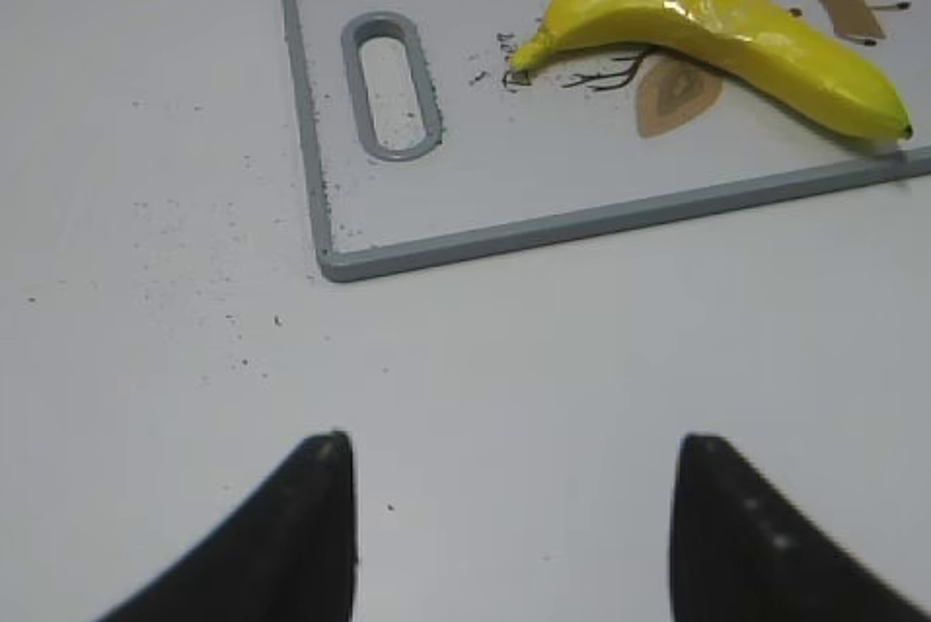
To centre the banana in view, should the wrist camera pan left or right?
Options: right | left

right

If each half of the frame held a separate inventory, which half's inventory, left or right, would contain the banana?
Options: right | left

right

